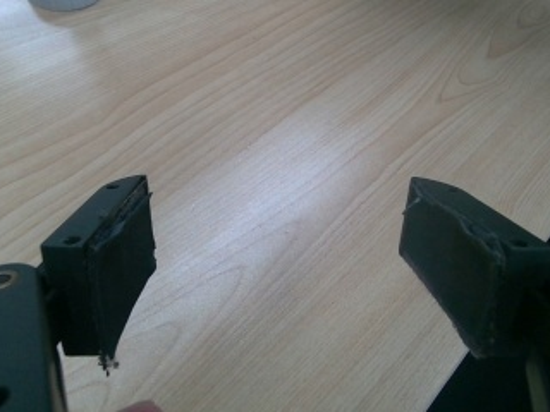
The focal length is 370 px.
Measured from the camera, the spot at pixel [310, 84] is 252 millimeters away.
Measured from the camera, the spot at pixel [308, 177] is 215 millimeters away.
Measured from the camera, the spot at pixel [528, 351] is 76 millimeters away.
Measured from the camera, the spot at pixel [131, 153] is 207 millimeters away.
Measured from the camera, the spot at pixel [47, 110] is 214 millimeters away.
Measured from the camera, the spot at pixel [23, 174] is 192 millimeters away.
